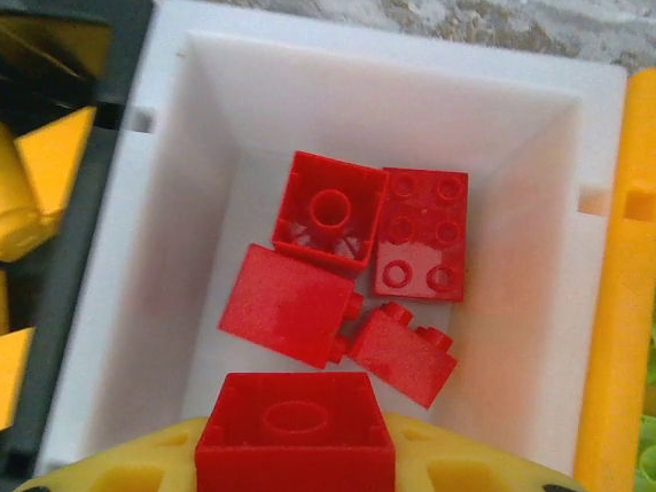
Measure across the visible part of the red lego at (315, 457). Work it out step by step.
Actual span ≈ 3.0 cm
Edges: (195, 457), (395, 457)
Apparent span = 395 − 195 = 200 px
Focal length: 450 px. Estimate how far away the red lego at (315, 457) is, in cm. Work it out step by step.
Depth = focal length × actual span ÷ apparent span = 450 × 3.0 ÷ 200 = 6.8 cm
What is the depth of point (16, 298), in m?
0.191
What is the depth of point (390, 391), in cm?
17.6
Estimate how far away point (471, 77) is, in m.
0.111
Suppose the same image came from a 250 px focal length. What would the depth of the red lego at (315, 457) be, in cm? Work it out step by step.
Depth = focal length × actual span ÷ apparent span = 250 × 3.0 ÷ 200 = 3.8 cm
